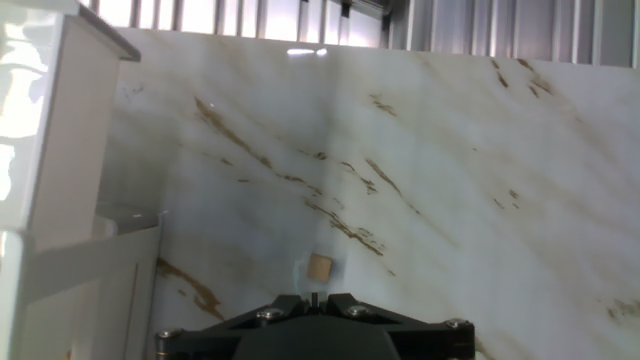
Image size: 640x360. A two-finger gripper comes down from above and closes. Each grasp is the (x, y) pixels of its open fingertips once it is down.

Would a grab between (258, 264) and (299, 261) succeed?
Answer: No

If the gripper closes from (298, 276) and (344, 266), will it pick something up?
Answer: Yes

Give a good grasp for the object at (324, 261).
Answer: [[297, 263], [342, 269]]

